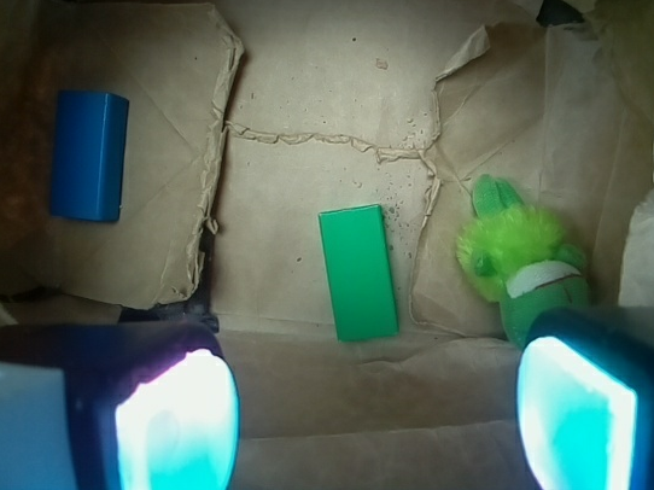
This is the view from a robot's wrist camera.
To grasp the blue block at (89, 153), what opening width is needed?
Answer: 3.5 centimetres
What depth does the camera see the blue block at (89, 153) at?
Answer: 19.1 centimetres
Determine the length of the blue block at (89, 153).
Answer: 6.5 centimetres
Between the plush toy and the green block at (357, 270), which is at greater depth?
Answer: The green block
